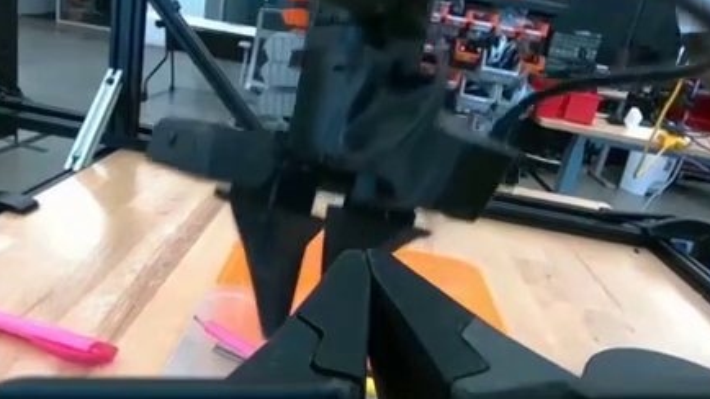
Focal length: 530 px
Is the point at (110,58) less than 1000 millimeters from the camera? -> Yes.
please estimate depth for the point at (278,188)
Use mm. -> 223
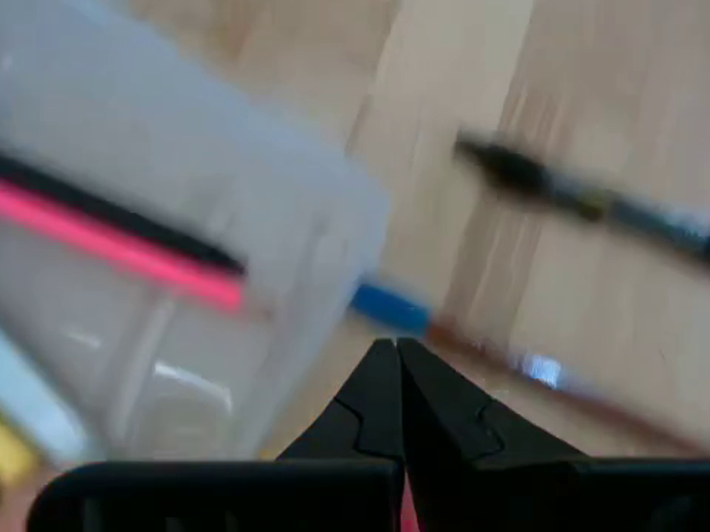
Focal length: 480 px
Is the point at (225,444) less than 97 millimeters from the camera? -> No.
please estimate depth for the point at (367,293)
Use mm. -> 141
